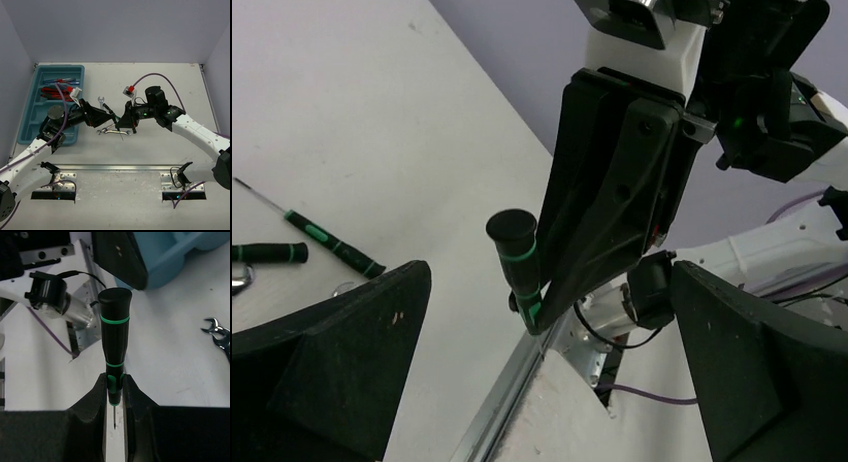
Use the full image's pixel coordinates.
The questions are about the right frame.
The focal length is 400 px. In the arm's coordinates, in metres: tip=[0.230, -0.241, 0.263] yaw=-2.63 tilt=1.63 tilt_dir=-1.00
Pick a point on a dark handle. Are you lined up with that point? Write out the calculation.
Dark handle: pixel (269, 252)
Spot straight below the gripper: (288, 432)
Error right in the picture ≈ -0.073 m
Error up in the picture ≈ 0.115 m
Picture right, in the arm's axes = (cos(yaw), sin(yaw)) = (cos(-2.63), sin(-2.63)) = (-0.872, -0.490)
Picture up, in the arm's axes = (-sin(yaw), cos(yaw)) = (0.490, -0.872)
Move = error right × picture right + error up × picture up = -0.073 × (-0.872, -0.490) + 0.115 × (0.490, -0.872) = (0.120, -0.065) m
Target = tip + move = (0.230, -0.241) + (0.120, -0.065) = (0.350, -0.306) m
Distance to move = √(0.120² + (-0.065)²) = 0.136 m
Lined up (within 0.02 m)? 0.136 ≥ 0.02, so no
